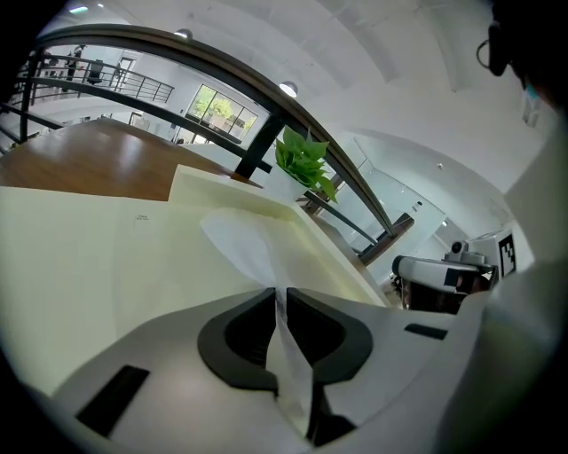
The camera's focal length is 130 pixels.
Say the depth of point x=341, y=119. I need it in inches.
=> 98.8 inches
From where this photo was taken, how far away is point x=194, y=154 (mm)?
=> 302 millimetres
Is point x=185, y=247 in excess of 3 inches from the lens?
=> yep
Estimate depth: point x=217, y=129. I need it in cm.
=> 442.7 centimetres
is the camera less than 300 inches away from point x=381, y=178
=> yep
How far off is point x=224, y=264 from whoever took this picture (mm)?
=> 142 millimetres
